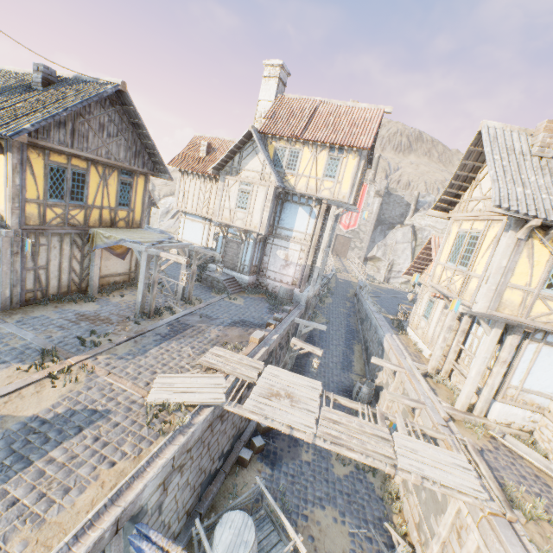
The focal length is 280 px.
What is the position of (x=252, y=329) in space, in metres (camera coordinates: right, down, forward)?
(-1.12, 2.51, 13.09)

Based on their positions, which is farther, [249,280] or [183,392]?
[249,280]

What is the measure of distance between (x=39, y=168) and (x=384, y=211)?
51.5m

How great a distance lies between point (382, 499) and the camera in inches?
386

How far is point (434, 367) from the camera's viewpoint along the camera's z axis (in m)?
12.5

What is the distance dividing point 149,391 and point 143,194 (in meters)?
10.4

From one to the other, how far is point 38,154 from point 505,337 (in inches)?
677

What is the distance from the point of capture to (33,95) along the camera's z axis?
998 cm

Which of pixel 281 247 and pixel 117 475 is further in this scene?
pixel 281 247

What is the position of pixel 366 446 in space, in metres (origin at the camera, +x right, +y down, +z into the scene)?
(2.37, 4.46, 7.26)

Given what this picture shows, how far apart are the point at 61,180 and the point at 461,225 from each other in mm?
15490

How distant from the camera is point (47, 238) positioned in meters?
10.6

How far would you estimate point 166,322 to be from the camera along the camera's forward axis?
1167 centimetres

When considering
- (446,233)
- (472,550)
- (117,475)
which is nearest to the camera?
(117,475)

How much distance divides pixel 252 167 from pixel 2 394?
15.5 metres

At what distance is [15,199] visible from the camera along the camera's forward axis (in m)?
9.30

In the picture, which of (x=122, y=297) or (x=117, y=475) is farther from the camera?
(x=122, y=297)

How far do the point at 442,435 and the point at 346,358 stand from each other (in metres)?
10.4

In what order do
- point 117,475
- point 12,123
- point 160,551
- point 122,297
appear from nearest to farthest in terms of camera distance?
point 160,551 < point 117,475 < point 12,123 < point 122,297

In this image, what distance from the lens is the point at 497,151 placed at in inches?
345

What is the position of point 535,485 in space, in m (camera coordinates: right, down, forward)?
(7.15, 5.76, 7.64)

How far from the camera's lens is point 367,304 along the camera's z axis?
22.2m

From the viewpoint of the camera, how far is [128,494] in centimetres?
508
